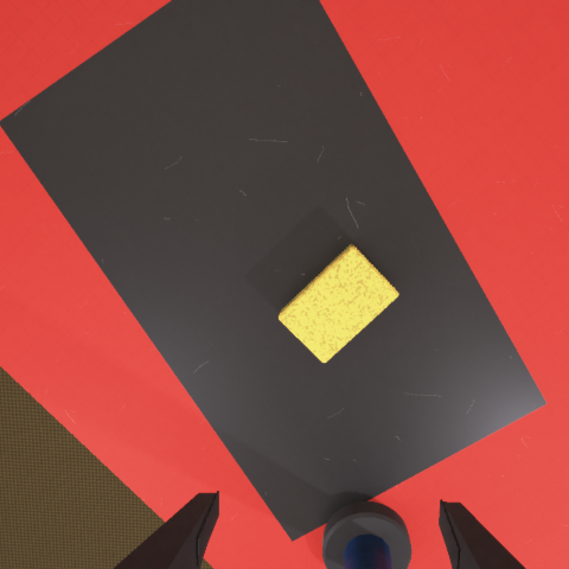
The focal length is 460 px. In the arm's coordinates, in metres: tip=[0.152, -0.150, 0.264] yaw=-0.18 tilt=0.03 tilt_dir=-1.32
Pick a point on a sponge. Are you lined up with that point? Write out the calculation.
Sponge: at (338, 304)
Where the gripper would land: (331, 301)
Gap right in the picture ≈ 0.006 m
Gap up in the picture ≈ -0.002 m
Picture right, in the arm's axes = (cos(yaw), sin(yaw)) = (cos(-0.18), sin(-0.18)) = (0.984, -0.179)
Picture up, in the arm's axes = (-sin(yaw), cos(yaw)) = (0.179, 0.984)
Move = gap right × picture right + gap up × picture up = 0.006 × (0.984, -0.179) + (-0.002) × (0.179, 0.984) = (0.006, -0.003) m
Goal = tip + move = (0.152, -0.150) + (0.006, -0.003) = (0.158, -0.153) m
Length of the move = √(0.006² + (-0.003)²) = 0.007 m
Lined up (within 0.02 m)? 0.007 < 0.02, so yes
